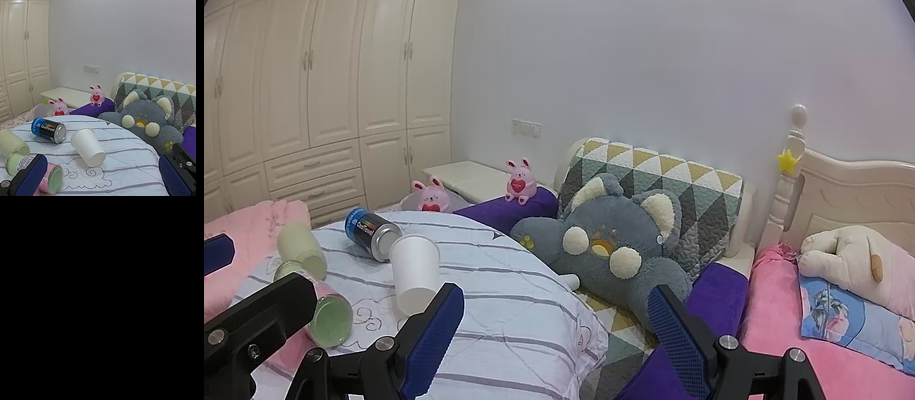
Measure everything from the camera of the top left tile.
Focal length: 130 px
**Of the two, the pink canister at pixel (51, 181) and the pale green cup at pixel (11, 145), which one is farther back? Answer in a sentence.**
Between the pink canister at pixel (51, 181) and the pale green cup at pixel (11, 145), the greater distance from the camera belongs to the pale green cup.

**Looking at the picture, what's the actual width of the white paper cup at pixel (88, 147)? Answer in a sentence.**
The real width of the white paper cup at pixel (88, 147) is roughly 6 centimeters.

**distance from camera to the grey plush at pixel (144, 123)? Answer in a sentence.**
In this image, the depth of the grey plush at pixel (144, 123) is roughly 85 centimeters.

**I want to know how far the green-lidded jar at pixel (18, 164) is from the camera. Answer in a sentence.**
The green-lidded jar at pixel (18, 164) sits 24 centimeters from the camera.

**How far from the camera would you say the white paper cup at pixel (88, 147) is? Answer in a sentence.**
The white paper cup at pixel (88, 147) sits 32 centimeters from the camera.

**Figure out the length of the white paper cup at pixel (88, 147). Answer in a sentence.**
The estimated length of the white paper cup at pixel (88, 147) is 11 centimeters.

